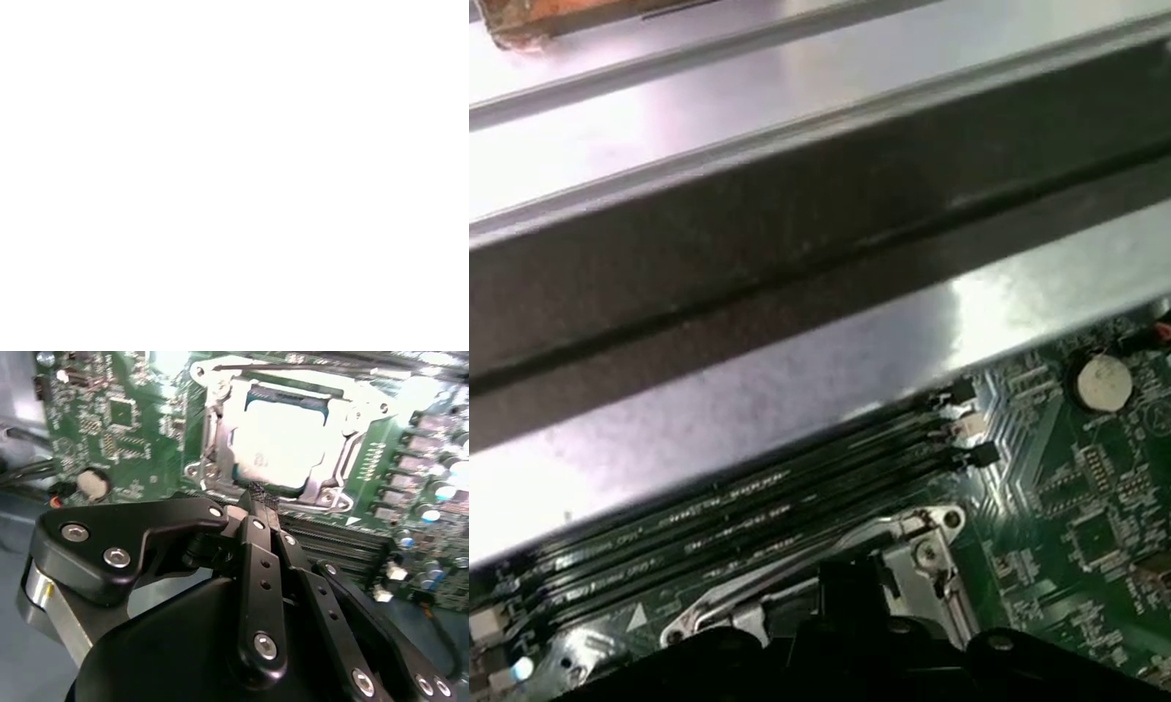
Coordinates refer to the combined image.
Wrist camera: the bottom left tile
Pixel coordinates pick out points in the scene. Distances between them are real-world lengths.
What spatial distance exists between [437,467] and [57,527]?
0.17 metres

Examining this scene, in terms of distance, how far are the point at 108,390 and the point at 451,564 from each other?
233 millimetres

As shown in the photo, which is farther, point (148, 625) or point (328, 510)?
point (328, 510)

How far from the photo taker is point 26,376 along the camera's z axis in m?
0.18

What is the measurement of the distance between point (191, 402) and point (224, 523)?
0.08 metres

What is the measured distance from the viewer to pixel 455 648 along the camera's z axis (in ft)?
0.55

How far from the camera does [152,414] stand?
0.17 m

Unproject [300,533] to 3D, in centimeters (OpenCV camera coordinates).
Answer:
(4.4, 0.6, 18.8)

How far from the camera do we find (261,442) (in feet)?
0.51

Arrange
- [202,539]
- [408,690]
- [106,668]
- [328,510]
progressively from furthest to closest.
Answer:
[328,510] → [202,539] → [408,690] → [106,668]

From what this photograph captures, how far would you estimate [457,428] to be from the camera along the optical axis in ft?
0.47

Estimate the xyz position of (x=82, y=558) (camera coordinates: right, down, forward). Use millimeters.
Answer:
(-35, 8, 67)

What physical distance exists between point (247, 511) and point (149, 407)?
85 millimetres

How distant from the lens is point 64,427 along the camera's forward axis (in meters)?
0.18

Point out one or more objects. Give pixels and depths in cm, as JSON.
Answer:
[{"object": "thin rod", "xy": [294, 368], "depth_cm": 13.9}, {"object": "cpu cover", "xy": [219, 438], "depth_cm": 16.0}]

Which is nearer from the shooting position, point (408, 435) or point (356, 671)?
point (356, 671)

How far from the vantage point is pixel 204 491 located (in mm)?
184

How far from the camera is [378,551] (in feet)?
0.60
